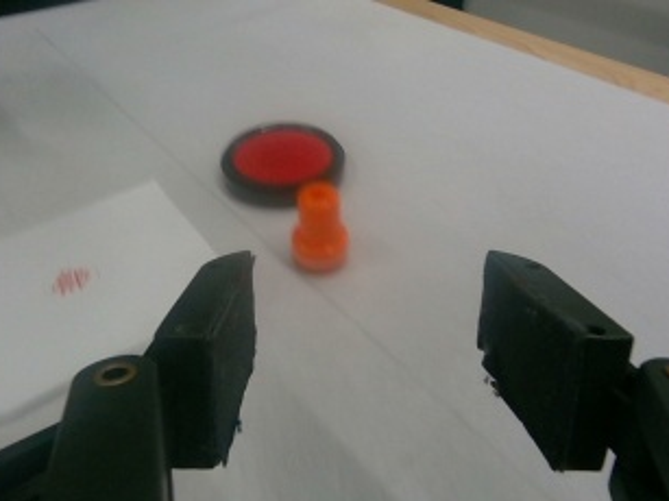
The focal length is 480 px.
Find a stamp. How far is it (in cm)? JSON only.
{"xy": [319, 227], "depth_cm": 20.3}
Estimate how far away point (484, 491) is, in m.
0.151
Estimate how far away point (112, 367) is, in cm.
6.9
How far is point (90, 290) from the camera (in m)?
0.211
